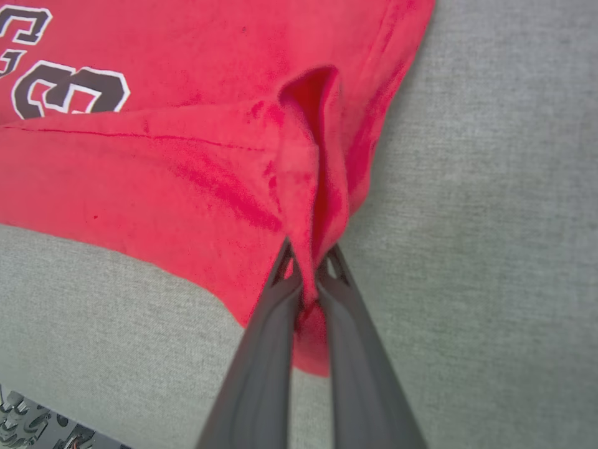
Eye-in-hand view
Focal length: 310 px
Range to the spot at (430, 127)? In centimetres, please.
Approximately 11.7 cm.

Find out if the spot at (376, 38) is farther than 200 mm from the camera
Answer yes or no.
No.

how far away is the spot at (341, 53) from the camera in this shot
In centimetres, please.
Approximately 12.2 cm.

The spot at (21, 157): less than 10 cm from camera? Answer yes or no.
No.

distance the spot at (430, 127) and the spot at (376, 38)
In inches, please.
Approximately 1.7 in.

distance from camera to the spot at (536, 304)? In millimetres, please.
Approximately 108 mm.

